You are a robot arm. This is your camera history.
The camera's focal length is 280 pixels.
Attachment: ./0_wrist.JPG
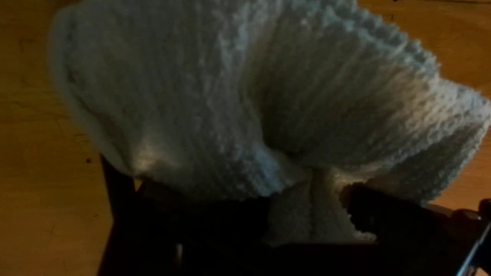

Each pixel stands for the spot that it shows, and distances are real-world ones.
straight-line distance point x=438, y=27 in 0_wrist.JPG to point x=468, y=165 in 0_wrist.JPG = 6 in
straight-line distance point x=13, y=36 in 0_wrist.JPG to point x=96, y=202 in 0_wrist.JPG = 6 in
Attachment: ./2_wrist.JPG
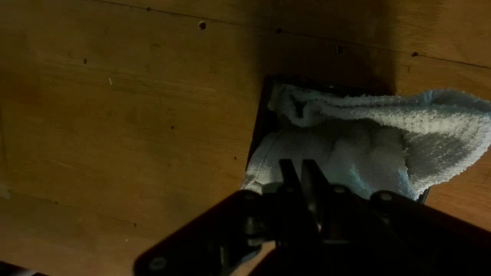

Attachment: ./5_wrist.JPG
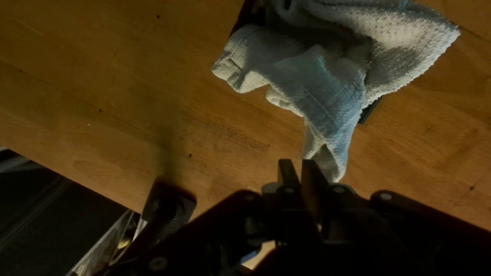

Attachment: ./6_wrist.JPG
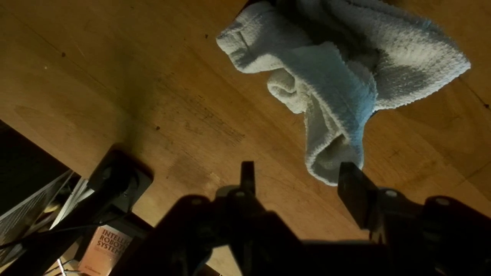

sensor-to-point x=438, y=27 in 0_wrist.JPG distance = 9 in
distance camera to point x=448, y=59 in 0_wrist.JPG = 10 in
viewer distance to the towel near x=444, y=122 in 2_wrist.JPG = 7 in
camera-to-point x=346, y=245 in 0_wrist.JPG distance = 4 in
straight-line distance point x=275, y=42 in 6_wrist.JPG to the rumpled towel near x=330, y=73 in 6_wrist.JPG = 2 in
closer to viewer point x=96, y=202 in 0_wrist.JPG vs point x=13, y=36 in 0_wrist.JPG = point x=13, y=36 in 0_wrist.JPG
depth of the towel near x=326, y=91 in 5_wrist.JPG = 7 in
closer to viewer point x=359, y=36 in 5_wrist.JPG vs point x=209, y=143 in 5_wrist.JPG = point x=359, y=36 in 5_wrist.JPG
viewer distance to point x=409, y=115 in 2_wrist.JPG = 7 in
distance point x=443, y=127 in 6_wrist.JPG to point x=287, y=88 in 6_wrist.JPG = 11 in
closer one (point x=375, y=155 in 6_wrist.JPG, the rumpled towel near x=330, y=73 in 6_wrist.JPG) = the rumpled towel near x=330, y=73 in 6_wrist.JPG
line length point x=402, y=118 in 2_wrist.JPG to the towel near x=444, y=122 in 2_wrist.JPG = 1 in
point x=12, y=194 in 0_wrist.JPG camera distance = 10 in
